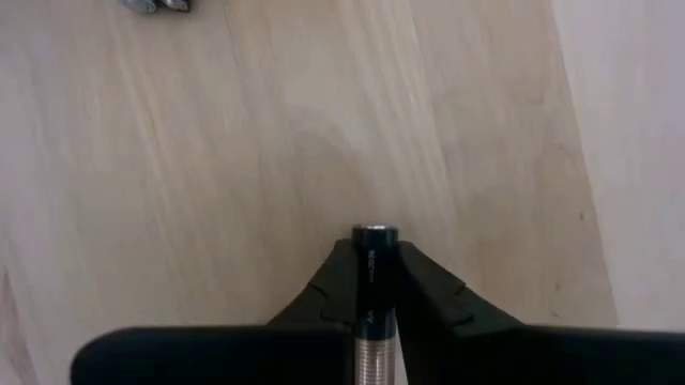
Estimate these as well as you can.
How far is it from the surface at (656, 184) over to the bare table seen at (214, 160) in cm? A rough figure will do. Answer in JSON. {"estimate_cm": 14}
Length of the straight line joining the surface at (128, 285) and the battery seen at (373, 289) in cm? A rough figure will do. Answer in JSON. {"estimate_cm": 7}
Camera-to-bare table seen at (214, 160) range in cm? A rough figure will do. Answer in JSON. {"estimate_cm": 10}
